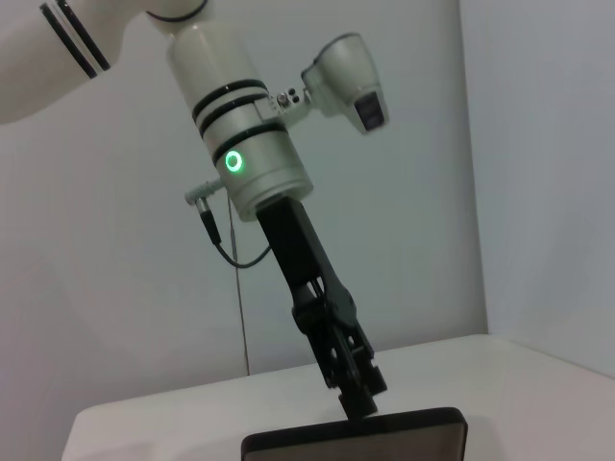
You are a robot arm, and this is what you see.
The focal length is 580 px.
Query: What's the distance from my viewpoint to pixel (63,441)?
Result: 30.8 in, roughly.
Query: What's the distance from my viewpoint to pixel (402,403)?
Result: 26.2 in, roughly.
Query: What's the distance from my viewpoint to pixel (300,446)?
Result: 16.8 in, roughly.
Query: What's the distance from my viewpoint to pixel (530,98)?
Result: 29.7 in, roughly.
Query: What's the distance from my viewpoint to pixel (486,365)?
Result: 30.3 in, roughly.
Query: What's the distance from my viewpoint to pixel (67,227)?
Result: 29.9 in, roughly.
